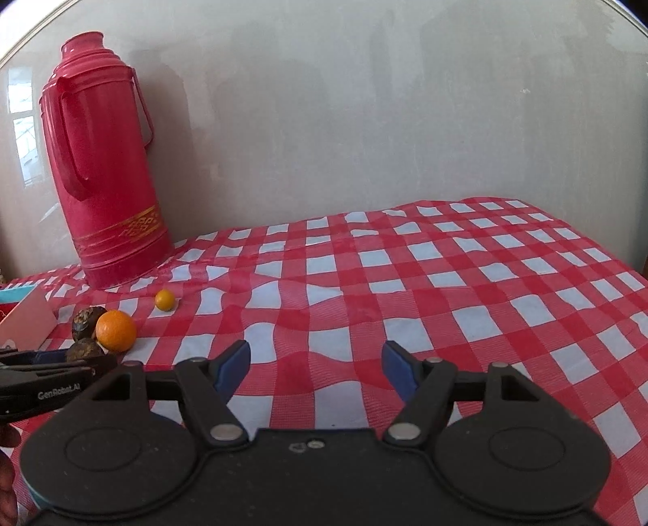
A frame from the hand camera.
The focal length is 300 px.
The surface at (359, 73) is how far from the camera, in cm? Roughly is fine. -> About 36 cm.
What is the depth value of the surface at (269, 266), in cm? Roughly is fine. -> About 32 cm.
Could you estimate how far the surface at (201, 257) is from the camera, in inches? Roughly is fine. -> About 14 in.
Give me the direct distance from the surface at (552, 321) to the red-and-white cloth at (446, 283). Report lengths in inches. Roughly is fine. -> About 4 in.
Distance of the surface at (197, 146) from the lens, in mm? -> About 407 mm.
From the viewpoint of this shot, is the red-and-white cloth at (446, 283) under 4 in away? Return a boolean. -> False
